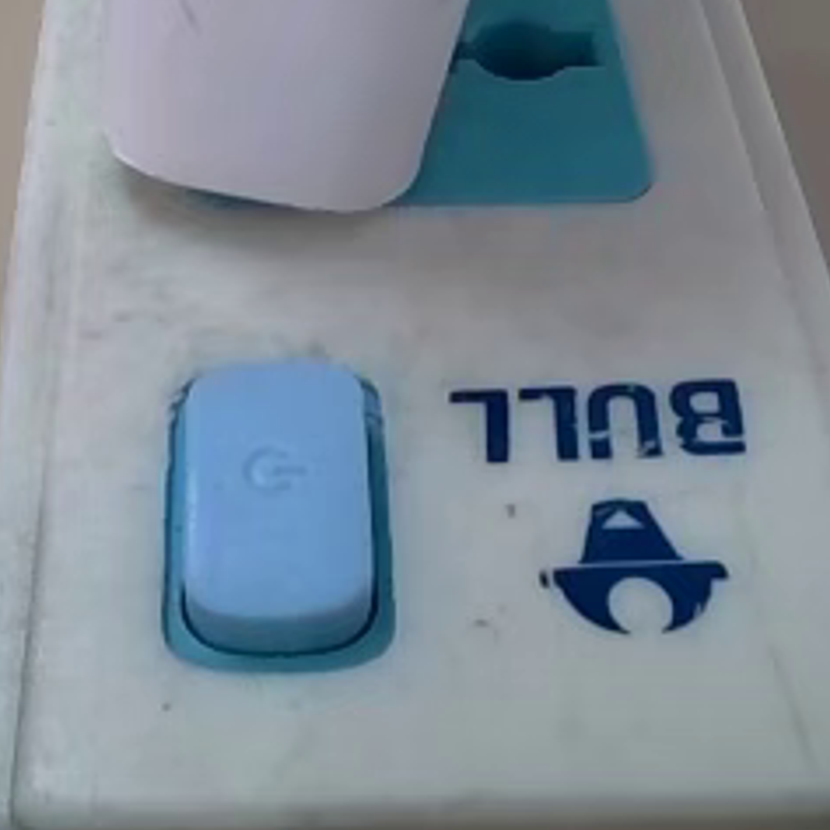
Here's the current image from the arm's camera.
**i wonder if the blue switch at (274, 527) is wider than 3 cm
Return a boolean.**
false

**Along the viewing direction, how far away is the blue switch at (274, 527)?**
About 7.8 cm.

